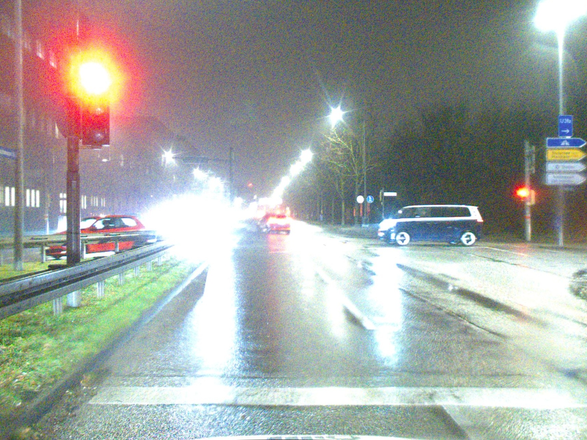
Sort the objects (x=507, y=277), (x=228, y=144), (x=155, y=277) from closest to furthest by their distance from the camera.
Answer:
1. (x=155, y=277)
2. (x=507, y=277)
3. (x=228, y=144)

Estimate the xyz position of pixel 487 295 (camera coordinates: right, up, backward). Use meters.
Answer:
(3.84, -1.43, -11.78)

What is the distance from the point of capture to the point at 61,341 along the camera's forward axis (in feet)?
19.9

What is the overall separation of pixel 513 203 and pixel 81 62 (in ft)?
162

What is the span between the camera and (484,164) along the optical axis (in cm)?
5433

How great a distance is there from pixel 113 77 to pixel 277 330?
423cm

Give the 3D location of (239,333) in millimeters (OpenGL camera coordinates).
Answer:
(-723, -1437, -7850)

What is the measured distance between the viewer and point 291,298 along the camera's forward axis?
11168 millimetres

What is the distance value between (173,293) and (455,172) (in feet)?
188

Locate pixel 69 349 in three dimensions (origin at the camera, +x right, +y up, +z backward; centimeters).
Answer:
(-223, -124, -588)

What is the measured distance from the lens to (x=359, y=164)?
2324 inches

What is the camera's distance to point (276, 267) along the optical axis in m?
17.1

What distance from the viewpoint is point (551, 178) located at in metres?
26.2

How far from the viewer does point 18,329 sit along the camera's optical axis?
6.60 metres

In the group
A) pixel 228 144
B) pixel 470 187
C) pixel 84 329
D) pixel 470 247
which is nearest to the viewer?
pixel 84 329

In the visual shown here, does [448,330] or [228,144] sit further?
[228,144]

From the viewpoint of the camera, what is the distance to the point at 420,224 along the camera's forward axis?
28.1m

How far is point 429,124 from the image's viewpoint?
6925cm

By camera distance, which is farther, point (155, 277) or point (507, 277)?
point (507, 277)

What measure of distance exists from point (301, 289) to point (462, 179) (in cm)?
5514

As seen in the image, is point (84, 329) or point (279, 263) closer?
point (84, 329)

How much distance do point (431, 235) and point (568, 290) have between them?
15.7m

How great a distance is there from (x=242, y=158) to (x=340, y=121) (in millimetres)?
17688
